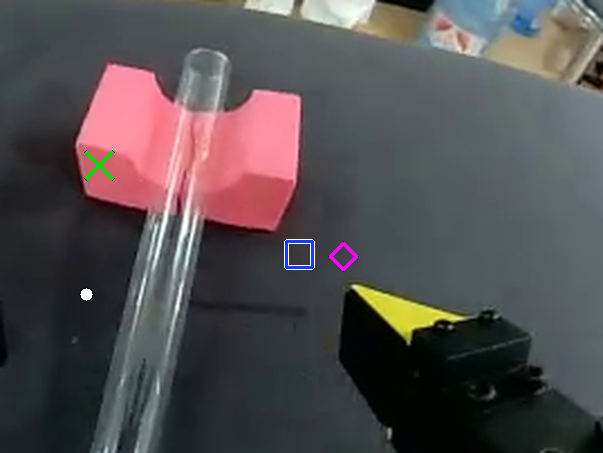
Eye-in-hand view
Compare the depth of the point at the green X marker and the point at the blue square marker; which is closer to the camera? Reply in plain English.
Looks like the point at the green X marker.

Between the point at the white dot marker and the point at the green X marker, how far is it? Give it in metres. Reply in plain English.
0.05 m

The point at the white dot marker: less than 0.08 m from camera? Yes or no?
no

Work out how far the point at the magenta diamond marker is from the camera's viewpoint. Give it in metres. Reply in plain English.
0.20 m from the camera.

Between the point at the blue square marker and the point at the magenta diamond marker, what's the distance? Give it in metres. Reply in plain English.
0.02 m

